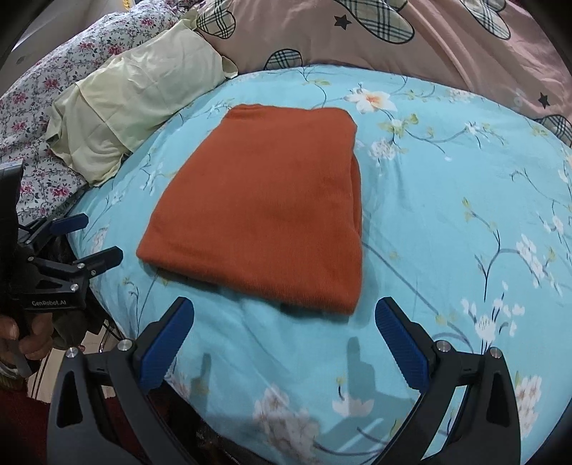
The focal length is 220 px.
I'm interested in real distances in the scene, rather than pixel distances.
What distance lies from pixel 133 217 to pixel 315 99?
1.309ft

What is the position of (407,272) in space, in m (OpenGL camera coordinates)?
(0.101, -0.030, -0.158)

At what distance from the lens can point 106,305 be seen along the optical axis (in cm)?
23.2

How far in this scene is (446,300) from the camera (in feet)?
0.423

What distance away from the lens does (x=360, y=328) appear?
0.142m

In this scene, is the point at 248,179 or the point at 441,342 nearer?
the point at 441,342

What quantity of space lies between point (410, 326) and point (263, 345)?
111 millimetres

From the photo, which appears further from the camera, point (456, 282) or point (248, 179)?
point (248, 179)

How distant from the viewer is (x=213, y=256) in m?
0.182

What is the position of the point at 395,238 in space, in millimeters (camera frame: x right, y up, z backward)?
(103, -3, -183)

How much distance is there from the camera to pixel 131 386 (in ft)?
0.140

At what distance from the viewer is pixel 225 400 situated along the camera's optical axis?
134mm

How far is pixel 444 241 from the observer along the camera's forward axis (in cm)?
16.2

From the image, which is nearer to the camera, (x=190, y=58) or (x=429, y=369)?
(x=429, y=369)

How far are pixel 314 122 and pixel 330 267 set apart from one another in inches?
8.25

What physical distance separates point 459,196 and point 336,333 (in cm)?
20.8

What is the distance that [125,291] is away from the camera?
21.2cm
